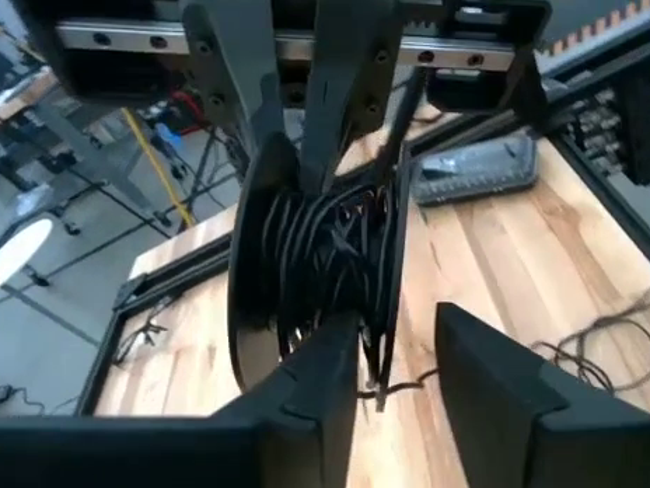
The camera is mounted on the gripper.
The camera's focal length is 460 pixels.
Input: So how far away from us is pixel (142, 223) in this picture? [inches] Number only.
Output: 122.6
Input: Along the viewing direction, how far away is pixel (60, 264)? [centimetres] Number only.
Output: 337.3
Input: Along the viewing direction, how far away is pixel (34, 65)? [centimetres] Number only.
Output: 343.4
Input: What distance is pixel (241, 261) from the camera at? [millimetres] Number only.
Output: 102
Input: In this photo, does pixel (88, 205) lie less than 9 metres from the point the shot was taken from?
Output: yep
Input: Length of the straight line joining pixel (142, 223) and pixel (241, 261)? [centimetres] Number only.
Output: 324.4
